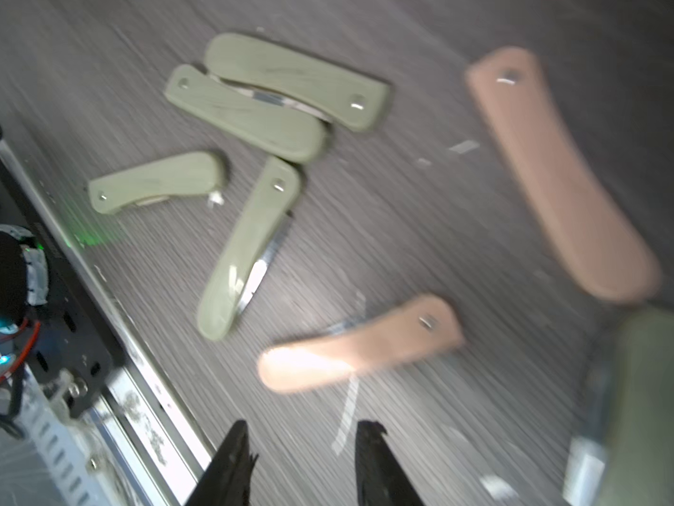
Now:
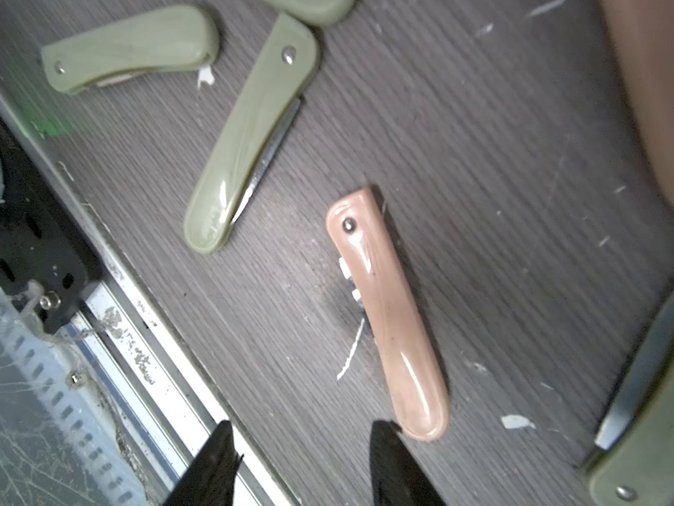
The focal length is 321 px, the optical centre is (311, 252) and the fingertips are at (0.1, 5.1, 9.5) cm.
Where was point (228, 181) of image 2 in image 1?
[234, 278]
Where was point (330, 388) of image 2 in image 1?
[328, 461]
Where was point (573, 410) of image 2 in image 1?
[545, 472]
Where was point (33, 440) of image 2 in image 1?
out of view
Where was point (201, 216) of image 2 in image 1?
[212, 307]
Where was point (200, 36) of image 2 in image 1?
[211, 172]
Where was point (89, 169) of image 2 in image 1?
[119, 272]
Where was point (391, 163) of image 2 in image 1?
[363, 260]
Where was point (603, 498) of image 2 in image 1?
out of view
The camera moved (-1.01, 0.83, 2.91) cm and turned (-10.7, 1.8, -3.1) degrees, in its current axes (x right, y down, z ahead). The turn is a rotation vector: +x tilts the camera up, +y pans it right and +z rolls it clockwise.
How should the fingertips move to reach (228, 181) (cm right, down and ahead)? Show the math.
In image 1: (234, 278)
Lens distortion: small, but non-square pixels can throw off triangulation
Depth ≈ 14.2 cm
Right of the camera ≈ -3.7 cm
Down from the camera ≈ -2.9 cm
From the fingertips = (right, down, depth) − fingertips = (-3.7, -2.9, 14.2) − (0.1, 5.1, 9.5) = (-3.8, -8.0, 4.7) cm
Would the fingertips close on that exact spot? no
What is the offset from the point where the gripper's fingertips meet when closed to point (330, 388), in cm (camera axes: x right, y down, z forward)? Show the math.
In image 1: (328, 461)
Lens distortion: small
Corrected for the turn = (328, 461) rotated by (10.7, -1.8, 3.1) degrees = (308, 384)
Disparity in x = 308 − 330 = -22 px
Pixels from centre = 308 − 311 = -3 px
Depth = (focal length × move right − pixels from centre × move ahead) / disparity = (321 × (-1.01) − (-3) × 2.91) / (-22) = (-324.21 − (-8.73)) / (-22) = -315.48 / (-22) = 14.3 cm
Right of the camera ≈ 0.9 cm
Down from the camera ≈ 5.6 cm
From the fingertips = (right, down, depth) − fingertips = (0.9, 5.6, 14.3) − (0.1, 5.1, 9.5) = (0.8, 0.5, 4.8) cm
Would the fingertips close on that exact spot? no
